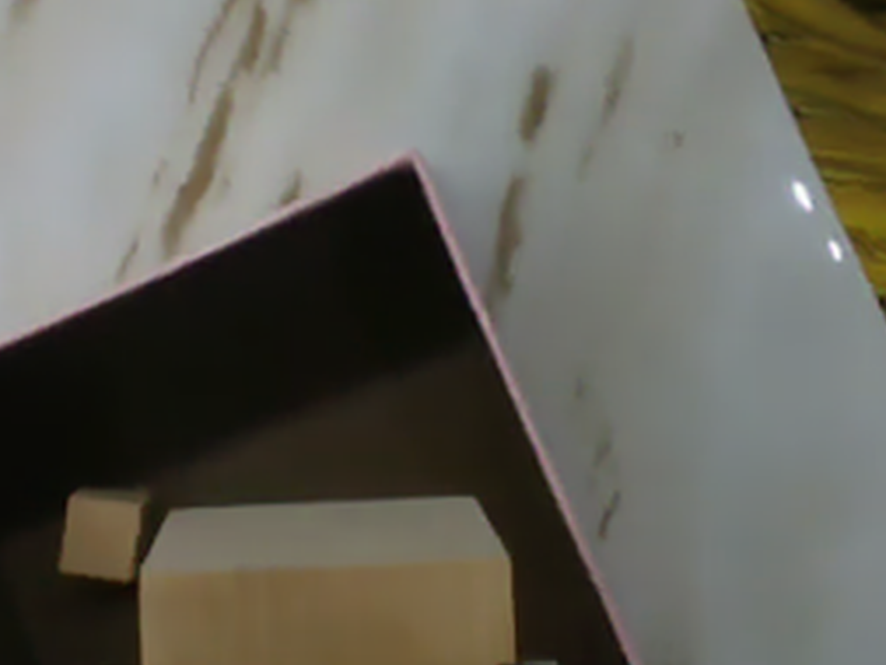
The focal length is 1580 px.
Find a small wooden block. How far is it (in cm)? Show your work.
Pixel: (103, 544)
Endpoints: (96, 579), (109, 493)
Apparent span = √((109 − 96)² + (579 − 493)²) = 87 px
Physical span ≈ 2.1 cm
Distance = focal length × physical span / apparent span = 1580 × 2.1 / 87 = 38.1 cm
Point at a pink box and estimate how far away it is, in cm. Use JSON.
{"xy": [281, 376], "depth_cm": 41.0}
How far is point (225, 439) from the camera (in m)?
0.411
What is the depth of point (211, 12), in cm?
41.4
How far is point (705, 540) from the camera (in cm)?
40.9
